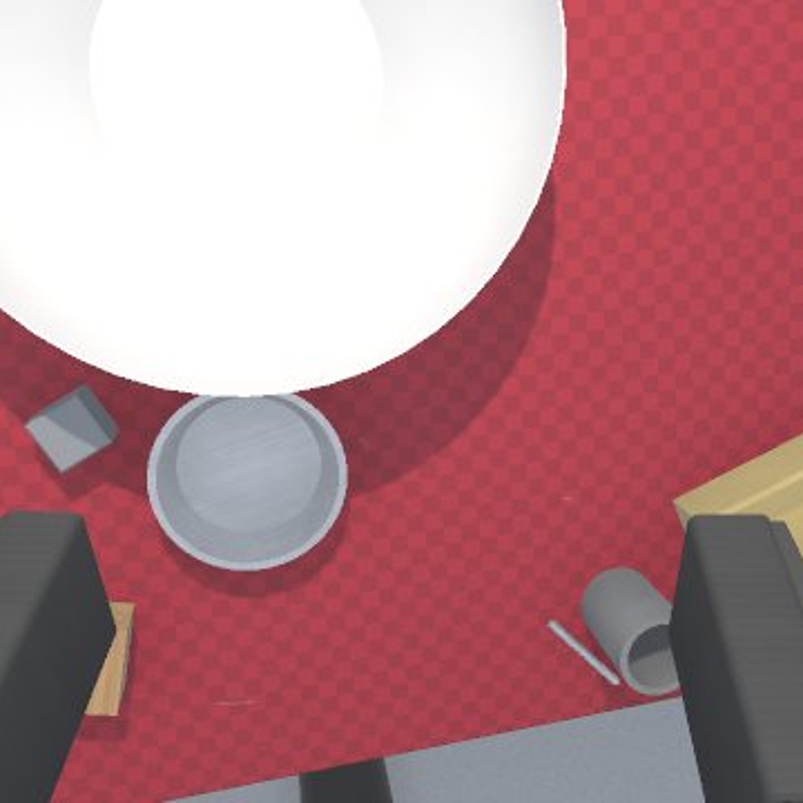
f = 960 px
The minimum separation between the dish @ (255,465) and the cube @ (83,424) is 1.6 centimeters.
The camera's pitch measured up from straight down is 16°.
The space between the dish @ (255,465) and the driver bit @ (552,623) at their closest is 13.3 centimeters.
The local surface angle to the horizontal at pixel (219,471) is 0°.
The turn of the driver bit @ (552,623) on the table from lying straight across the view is 45°.
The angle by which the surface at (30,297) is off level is 65°.
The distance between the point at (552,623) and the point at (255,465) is 17.2 centimeters.
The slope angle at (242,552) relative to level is 71°.
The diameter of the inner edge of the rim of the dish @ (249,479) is 7.9 centimeters.
